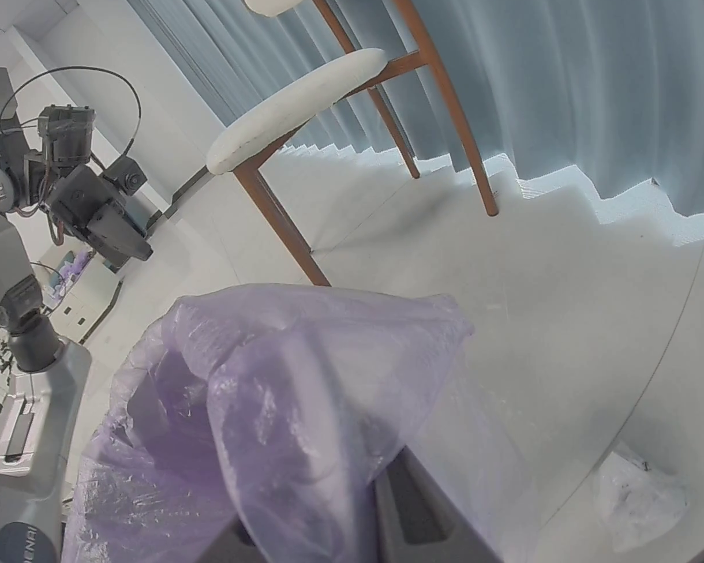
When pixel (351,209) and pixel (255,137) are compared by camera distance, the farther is pixel (351,209).
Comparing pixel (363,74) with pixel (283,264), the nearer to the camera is pixel (363,74).
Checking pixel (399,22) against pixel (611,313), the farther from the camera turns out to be pixel (399,22).
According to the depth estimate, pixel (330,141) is 1.404m from the camera.
